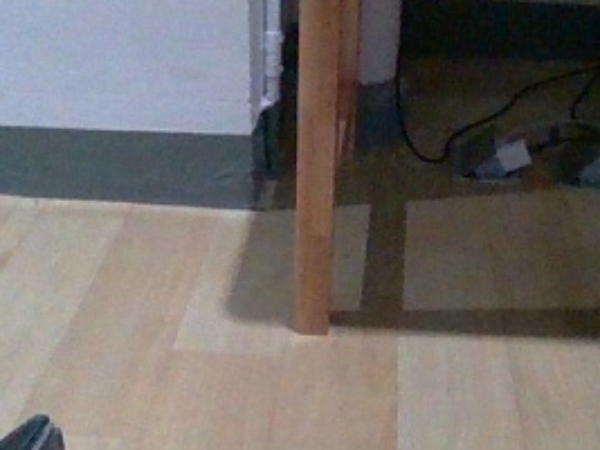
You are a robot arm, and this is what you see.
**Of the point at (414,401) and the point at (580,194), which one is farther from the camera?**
The point at (580,194).

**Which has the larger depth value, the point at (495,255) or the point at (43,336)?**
The point at (495,255).

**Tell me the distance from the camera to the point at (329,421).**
34.1 inches.

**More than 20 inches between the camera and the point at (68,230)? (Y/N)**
Y.

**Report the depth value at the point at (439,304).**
40.9 inches.

